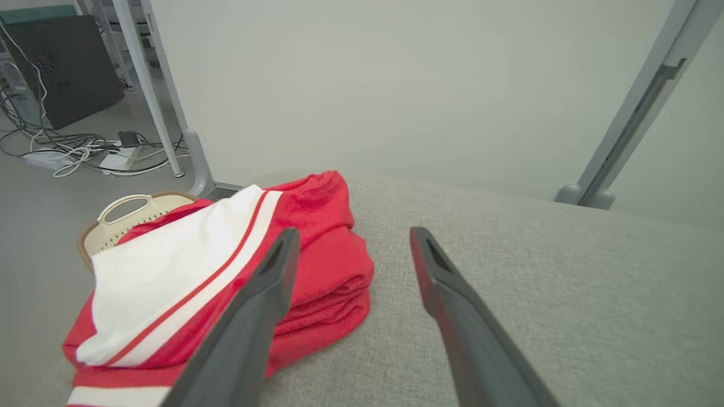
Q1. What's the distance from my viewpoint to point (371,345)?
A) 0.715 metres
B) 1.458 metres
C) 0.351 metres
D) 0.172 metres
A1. D)

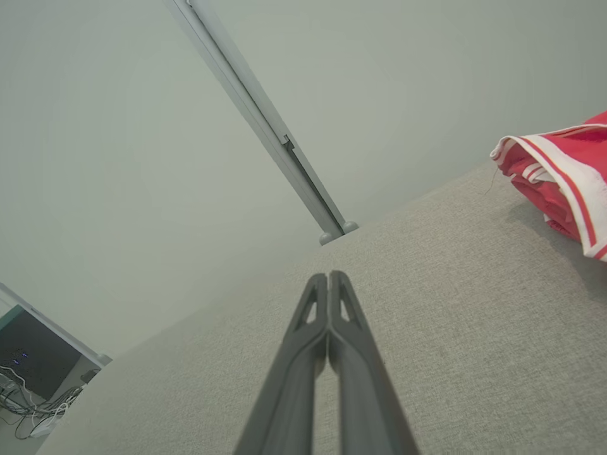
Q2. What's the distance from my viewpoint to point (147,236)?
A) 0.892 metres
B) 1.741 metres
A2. A)

